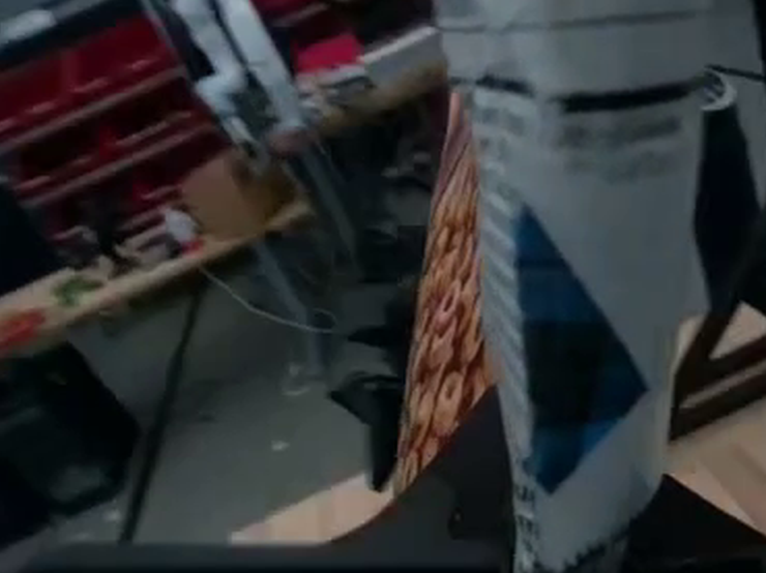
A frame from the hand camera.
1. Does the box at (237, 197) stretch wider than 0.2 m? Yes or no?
yes
